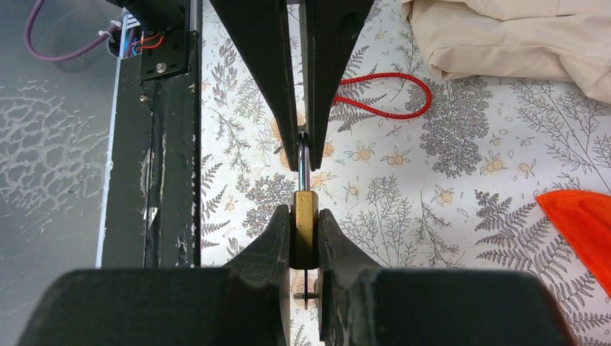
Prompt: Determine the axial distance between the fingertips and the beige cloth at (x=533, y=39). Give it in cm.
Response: 20 centimeters more.

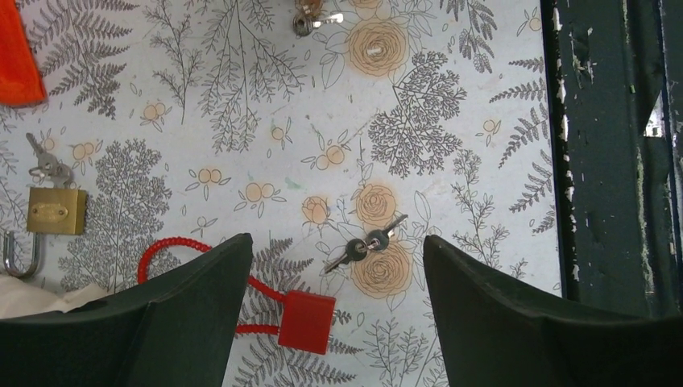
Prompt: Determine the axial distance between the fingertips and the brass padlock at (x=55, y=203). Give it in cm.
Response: 7 centimeters more.

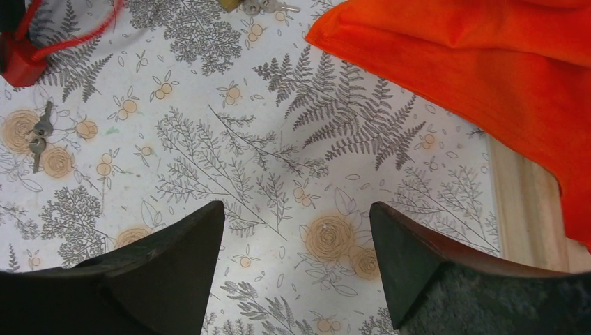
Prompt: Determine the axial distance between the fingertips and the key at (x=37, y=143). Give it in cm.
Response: 11 centimeters more.

